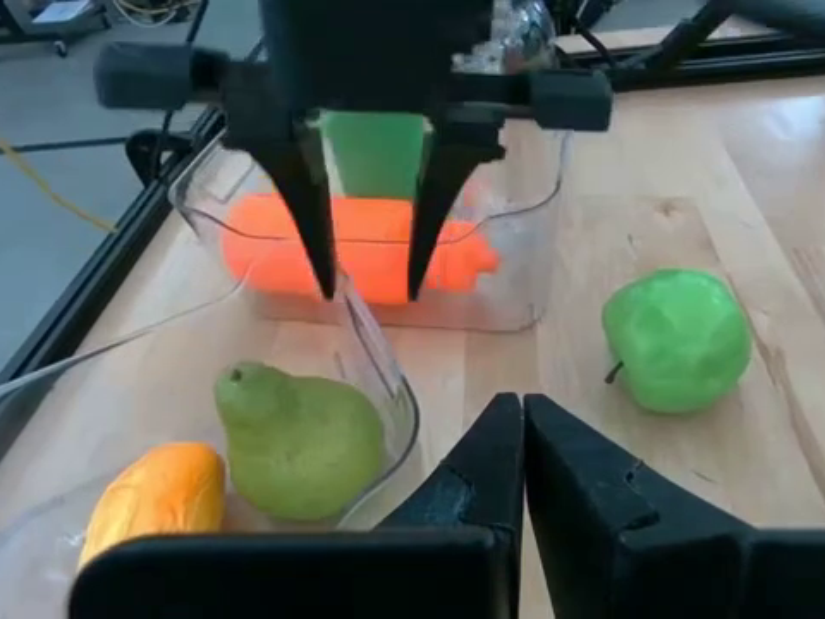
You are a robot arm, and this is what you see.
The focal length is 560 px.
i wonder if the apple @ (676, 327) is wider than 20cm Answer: No
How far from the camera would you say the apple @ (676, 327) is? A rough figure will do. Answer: Approx. 28cm
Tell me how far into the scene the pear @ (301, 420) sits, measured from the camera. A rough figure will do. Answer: Approx. 29cm
